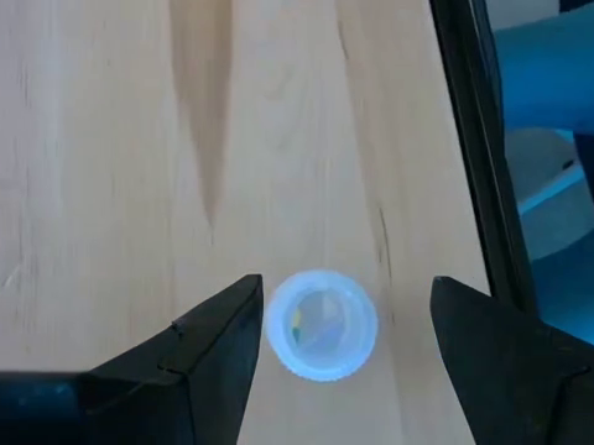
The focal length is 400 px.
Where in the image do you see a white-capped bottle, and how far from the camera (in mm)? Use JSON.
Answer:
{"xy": [321, 324], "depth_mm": 114}

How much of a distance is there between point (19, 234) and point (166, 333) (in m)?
0.14

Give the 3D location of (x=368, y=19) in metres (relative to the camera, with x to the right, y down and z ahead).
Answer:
(0.037, -0.106, 0.206)

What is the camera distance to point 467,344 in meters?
0.09

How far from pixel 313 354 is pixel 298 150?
0.11 metres

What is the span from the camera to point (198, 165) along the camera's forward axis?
0.18 m

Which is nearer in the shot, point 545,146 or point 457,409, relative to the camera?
point 457,409

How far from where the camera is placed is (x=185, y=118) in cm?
18.9

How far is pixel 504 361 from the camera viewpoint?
0.235ft

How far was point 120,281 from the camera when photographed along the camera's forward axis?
0.17m

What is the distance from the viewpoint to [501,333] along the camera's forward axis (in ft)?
0.24

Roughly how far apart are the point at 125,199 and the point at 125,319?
5.2cm

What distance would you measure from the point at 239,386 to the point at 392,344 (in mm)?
112

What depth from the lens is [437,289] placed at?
0.335 ft

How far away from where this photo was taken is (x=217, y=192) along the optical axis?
0.603 ft

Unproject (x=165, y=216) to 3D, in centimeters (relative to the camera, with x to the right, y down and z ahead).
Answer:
(-5.8, -0.2, 18.0)

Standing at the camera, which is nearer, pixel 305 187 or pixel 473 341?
pixel 473 341

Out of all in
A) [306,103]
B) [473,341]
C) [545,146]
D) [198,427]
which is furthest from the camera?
[545,146]
